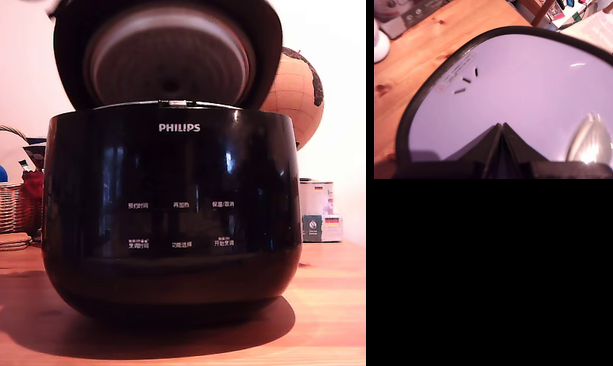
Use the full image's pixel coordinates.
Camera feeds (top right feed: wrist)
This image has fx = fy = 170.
does point [487, 155] sit closer to the lens than point [534, 169] does
Reply YES or NO.

NO.

From this vantage point, how far off is point [421, 171]?

0.055 metres.

is point [437, 164] nearer to camera compared to point [517, 159]
Reply YES or NO.

YES.

Estimate depth: point [486, 142].

0.099 metres.

How far apart are point [602, 167] and point [487, 155] in real space, point to point?

0.049 metres.

